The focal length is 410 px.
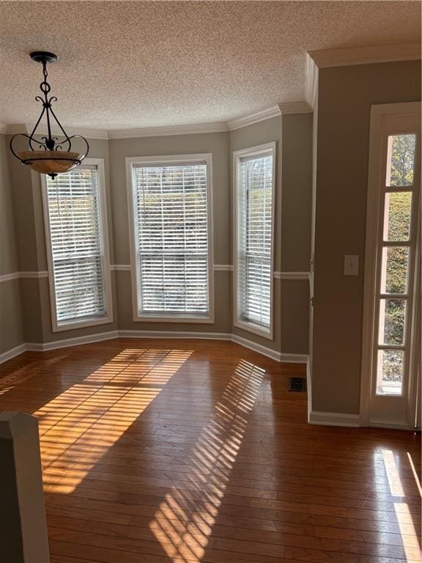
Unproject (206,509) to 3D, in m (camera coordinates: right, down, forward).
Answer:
(-0.03, 1.23, 2.20)

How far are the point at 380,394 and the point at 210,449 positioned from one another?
1293mm

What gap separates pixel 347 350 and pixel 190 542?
1.66 m

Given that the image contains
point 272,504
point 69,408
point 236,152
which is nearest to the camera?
point 272,504

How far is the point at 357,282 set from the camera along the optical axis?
2873mm

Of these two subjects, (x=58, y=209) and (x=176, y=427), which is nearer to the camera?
(x=176, y=427)

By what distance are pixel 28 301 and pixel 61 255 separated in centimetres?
66

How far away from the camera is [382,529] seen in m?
2.04

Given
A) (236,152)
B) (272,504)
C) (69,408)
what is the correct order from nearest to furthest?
1. (272,504)
2. (69,408)
3. (236,152)

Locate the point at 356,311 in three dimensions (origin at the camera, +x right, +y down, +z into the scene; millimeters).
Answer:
(1042, 213, 2906)

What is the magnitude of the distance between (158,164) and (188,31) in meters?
2.67

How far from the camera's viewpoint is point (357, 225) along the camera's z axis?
283 centimetres

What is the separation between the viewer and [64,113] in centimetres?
408

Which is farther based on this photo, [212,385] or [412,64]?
[212,385]

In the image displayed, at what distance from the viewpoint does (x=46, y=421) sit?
3191mm

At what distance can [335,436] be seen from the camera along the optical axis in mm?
2887

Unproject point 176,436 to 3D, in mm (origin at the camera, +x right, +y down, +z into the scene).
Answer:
(-246, 1120, 2934)

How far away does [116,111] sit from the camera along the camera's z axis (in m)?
3.98

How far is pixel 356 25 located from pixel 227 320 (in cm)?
343

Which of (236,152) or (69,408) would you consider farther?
(236,152)

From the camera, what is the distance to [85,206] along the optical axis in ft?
16.3

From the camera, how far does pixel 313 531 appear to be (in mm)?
2031

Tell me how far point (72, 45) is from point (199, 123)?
90.3 inches
